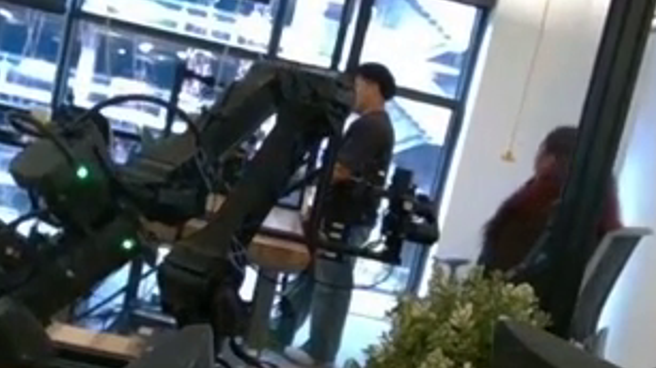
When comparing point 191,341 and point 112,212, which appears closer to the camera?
point 191,341

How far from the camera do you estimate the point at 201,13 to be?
3.917 m

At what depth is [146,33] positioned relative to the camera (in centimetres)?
389.3

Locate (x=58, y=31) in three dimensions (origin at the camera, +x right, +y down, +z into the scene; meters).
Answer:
(-1.506, -0.849, 3.839)

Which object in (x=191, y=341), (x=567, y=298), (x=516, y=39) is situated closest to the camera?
(x=191, y=341)

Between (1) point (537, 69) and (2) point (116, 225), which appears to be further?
(1) point (537, 69)

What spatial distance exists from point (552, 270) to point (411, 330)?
231mm

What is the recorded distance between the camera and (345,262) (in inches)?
101.00

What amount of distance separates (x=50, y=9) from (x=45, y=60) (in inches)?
11.15

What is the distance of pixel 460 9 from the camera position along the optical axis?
422.9 cm

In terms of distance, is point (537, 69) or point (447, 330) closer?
point (447, 330)

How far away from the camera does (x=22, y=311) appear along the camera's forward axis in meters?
0.503

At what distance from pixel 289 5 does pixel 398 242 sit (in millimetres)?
2125

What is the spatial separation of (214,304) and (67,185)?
22.0 centimetres

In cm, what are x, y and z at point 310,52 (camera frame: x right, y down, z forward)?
(-10.3, -73.4, 397.0)

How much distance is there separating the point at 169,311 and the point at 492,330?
13.05 inches

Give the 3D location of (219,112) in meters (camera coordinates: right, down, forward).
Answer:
(-0.111, -0.071, 0.701)

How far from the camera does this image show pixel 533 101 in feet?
13.901

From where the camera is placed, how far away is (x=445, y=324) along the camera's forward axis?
1.889 ft

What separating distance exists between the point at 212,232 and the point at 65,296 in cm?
18.8

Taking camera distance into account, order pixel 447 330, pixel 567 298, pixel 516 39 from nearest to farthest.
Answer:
pixel 447 330 < pixel 567 298 < pixel 516 39

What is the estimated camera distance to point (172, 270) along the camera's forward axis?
27.45 inches

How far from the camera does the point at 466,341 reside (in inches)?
22.10
